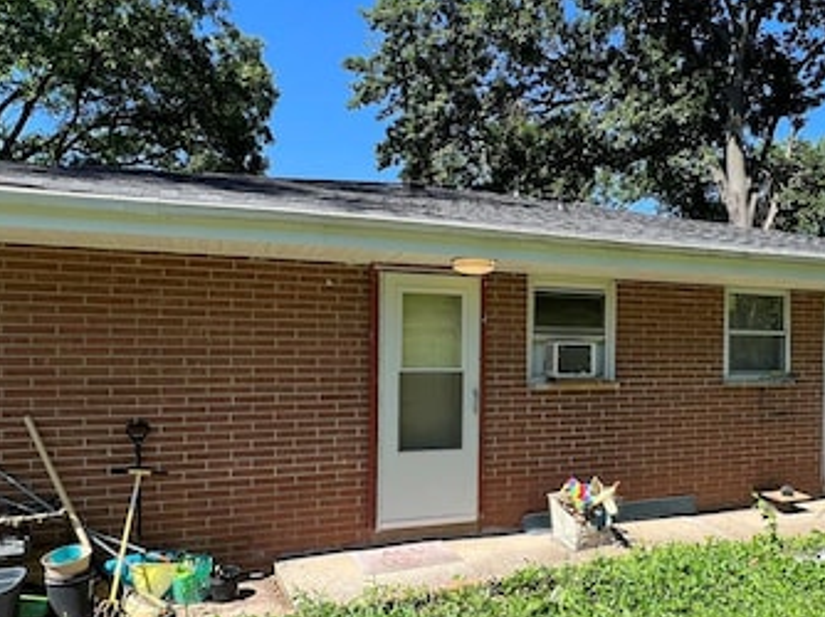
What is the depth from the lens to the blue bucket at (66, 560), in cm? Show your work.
Edges: (41, 566), (92, 553)
Real size across the line of sight ~ 31.3 cm
Apparent size = sqrt((92 - 41)**2 + (566 - 553)**2) = 53 px
Focal length ~ 690 px
Distance = focal length * real size / apparent size = 690 * 31.3 / 53 = 407.5 cm
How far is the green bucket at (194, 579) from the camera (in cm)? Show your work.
Edges: (190, 554), (190, 605)
Real size across the line of sight ~ 33.7 cm
Apparent size = 605 - 554 = 51 px
Distance = focal length * real size / apparent size = 690 * 33.7 / 51 = 455.9 cm
